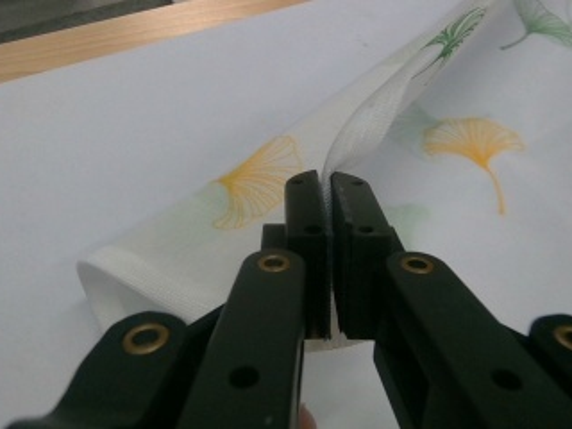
What is the depth value of pixel (x=117, y=24)?
Answer:
around 9.8 inches
Relative to the camera, is pixel (x=127, y=197) nearer than pixel (x=283, y=265)?
Answer:
nope
Estimate the camera's range to pixel (x=63, y=320).
Answer:
around 6.0 inches
From pixel (x=555, y=181), how far is the bag @ (x=188, y=242)?
Answer:
around 7.1 inches
From the viewpoint of this shot, is the bag @ (x=188, y=242) under 3 inches away?
Answer:
nope
ok so pixel (x=555, y=181) and pixel (x=67, y=311), which one is further away from the camera in this shot
Answer:
pixel (x=555, y=181)
